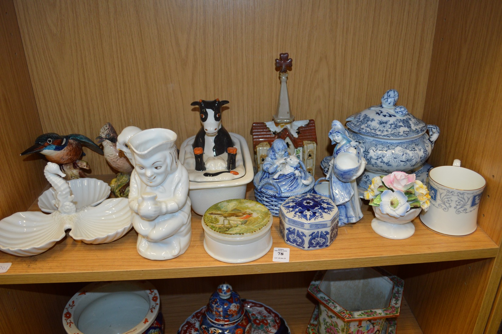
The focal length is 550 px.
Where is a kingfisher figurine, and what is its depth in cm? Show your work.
Position in the image: (65, 151)
Edge pixels: (24, 150), (102, 154)
Apparent size = sqrt((102 - 24)**2 + (154 - 150)**2) = 78 px
Physical size ~ 12.6 cm
Distance = focal length * physical size / apparent size = 550 * 12.6 / 78 = 88.8 cm
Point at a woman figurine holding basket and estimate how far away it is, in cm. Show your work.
Position in the image: (345, 175)
Edge pixels: (338, 121), (349, 222)
Apparent size = sqrt((349 - 338)**2 + (222 - 121)**2) = 102 px
Physical size ~ 15.3 cm
Distance = focal length * physical size / apparent size = 550 * 15.3 / 102 = 82.5 cm
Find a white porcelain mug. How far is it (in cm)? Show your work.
Position in the image: (453, 200)
Edge pixels: (447, 234), (459, 160)
Apparent size = sqrt((459 - 447)**2 + (234 - 160)**2) = 75 px
Physical size ~ 11.0 cm
Distance = focal length * physical size / apparent size = 550 * 11.0 / 75 = 80.7 cm
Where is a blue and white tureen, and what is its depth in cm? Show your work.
Position in the image: (390, 138)
Edge pixels: (346, 119), (429, 155)
Apparent size = sqrt((429 - 346)**2 + (155 - 119)**2) = 90 px
Physical size ~ 14.0 cm
Distance = focal length * physical size / apparent size = 550 * 14.0 / 90 = 85.6 cm
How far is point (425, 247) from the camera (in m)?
0.80
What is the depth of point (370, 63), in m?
0.95
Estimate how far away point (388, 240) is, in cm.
81.2
